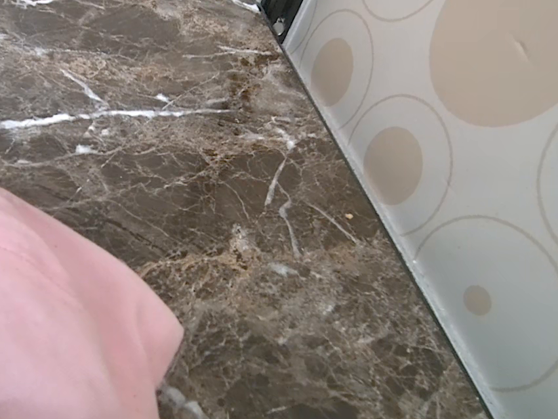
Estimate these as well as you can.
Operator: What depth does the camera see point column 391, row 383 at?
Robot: ~224 mm
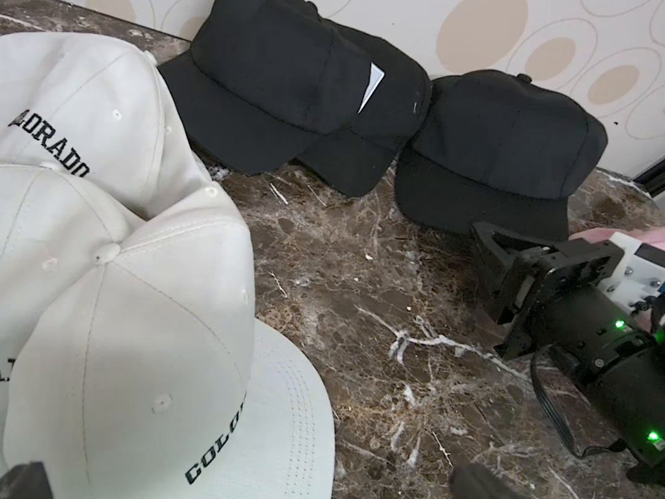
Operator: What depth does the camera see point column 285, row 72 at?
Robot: ~381 mm
